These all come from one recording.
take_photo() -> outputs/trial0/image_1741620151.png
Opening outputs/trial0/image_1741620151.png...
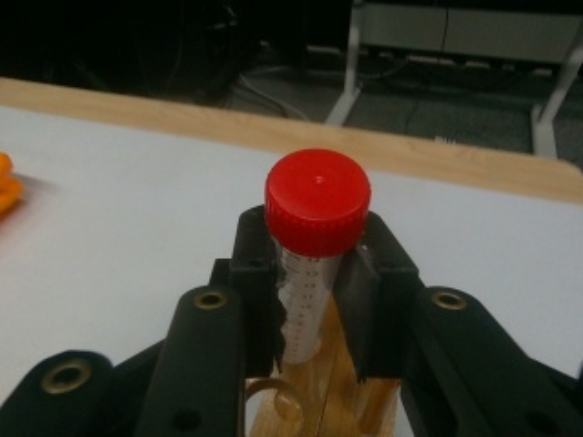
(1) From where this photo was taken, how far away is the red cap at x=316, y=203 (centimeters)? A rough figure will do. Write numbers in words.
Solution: seven centimetres
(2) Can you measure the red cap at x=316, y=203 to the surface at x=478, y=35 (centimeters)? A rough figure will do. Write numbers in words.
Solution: one hundred seventy centimetres
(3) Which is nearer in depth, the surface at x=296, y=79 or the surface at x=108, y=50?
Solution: the surface at x=108, y=50
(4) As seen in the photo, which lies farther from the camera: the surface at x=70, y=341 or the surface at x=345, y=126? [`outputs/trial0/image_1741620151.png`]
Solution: the surface at x=345, y=126
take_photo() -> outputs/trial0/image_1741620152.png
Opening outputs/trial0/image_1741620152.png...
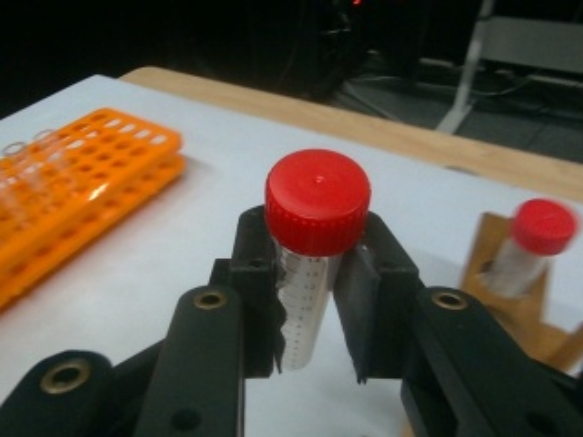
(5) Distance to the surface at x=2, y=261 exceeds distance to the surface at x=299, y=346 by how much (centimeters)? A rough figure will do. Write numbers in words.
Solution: fourteen centimetres
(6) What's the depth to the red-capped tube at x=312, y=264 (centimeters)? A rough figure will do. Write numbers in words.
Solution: eight centimetres
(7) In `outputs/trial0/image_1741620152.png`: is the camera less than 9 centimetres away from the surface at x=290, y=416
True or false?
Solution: false
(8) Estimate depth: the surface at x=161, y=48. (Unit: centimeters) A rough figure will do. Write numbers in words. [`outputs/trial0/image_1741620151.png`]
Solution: one hundred forty-six centimetres
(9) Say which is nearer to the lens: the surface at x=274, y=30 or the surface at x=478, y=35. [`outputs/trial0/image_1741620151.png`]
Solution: the surface at x=478, y=35
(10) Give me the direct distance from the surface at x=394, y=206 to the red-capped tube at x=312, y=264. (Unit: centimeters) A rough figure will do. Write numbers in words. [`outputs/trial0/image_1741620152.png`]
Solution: twenty-nine centimetres
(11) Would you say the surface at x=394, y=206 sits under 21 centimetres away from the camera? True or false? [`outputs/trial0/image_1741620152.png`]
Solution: false
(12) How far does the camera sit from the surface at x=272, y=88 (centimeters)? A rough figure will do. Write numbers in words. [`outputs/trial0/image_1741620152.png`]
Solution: one hundred sixty-six centimetres
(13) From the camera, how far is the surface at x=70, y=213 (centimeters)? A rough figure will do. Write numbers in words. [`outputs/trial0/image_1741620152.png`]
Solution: twenty-nine centimetres
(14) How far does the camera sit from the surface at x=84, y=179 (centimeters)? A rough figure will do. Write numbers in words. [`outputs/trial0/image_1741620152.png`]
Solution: thirty-two centimetres
